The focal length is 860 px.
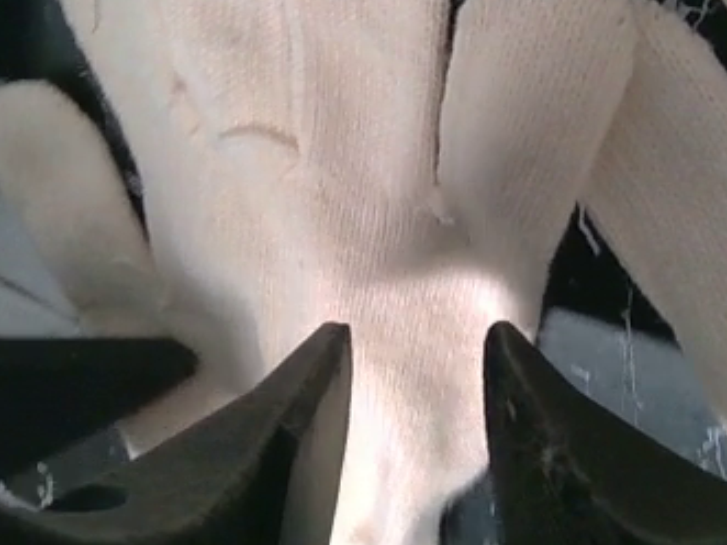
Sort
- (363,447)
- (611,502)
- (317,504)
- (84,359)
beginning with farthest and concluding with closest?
(84,359) → (363,447) → (317,504) → (611,502)

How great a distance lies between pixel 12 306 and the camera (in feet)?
0.795

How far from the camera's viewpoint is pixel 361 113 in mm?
149

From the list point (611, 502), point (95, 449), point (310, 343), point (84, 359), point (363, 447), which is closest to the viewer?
point (611, 502)

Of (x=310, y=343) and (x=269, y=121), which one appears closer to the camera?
(x=310, y=343)

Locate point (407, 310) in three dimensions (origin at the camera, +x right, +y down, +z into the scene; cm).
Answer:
(0.8, 0.7, 16.1)

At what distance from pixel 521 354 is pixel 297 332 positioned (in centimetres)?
6.9

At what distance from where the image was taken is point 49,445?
21.6cm

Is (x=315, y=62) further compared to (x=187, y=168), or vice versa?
(x=187, y=168)

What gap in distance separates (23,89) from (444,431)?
0.404ft

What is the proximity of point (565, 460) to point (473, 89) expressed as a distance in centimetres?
6.5

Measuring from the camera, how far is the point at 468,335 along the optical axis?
0.522 ft

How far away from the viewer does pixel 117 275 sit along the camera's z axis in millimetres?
214

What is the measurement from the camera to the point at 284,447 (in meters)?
0.091

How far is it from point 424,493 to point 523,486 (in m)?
0.095

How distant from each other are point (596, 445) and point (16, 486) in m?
0.285

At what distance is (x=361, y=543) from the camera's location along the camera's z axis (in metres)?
0.198

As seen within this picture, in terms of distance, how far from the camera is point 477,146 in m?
0.135

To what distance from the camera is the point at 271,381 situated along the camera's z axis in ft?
0.370

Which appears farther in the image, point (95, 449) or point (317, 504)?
point (95, 449)

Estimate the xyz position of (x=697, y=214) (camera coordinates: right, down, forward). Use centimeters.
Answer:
(4.8, -0.8, 12.1)

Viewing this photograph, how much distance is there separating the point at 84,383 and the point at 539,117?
13.0cm

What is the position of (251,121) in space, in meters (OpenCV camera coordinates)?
(-0.020, -0.028, 0.161)
